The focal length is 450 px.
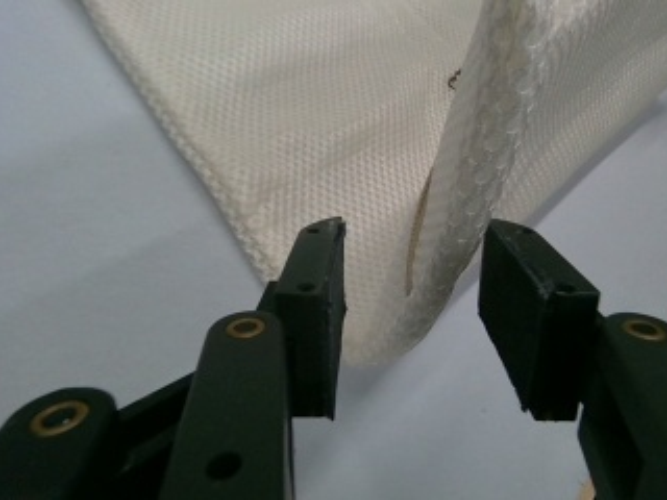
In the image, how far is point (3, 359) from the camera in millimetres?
148

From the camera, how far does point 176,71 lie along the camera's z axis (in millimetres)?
218

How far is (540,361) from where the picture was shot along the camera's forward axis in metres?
0.075

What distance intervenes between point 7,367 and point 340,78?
0.635 feet

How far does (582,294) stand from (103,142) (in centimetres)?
18.8

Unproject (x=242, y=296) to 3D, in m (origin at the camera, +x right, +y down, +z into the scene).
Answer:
(-0.035, 0.018, 0.179)

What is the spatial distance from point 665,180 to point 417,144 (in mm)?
209

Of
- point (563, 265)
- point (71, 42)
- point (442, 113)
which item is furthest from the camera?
point (442, 113)

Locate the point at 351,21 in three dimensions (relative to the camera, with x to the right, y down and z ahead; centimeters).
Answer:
(1.1, -13.5, 26.4)

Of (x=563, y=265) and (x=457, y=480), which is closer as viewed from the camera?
(x=563, y=265)

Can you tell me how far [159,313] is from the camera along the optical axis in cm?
16.8

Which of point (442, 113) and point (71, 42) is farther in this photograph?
point (442, 113)

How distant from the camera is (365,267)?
0.199 metres

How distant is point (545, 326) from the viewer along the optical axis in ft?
0.240

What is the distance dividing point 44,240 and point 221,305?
66 mm

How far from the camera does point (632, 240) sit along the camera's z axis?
0.879ft

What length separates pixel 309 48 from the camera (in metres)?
0.245

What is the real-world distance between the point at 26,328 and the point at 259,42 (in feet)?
0.552

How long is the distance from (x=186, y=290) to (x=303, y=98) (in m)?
0.115

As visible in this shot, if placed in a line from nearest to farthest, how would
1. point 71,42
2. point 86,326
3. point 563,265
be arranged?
point 563,265 → point 86,326 → point 71,42

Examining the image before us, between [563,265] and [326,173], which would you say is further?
[326,173]

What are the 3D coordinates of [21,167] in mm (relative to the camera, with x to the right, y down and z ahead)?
(-116, -31, 177)

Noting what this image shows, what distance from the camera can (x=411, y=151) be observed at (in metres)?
0.238
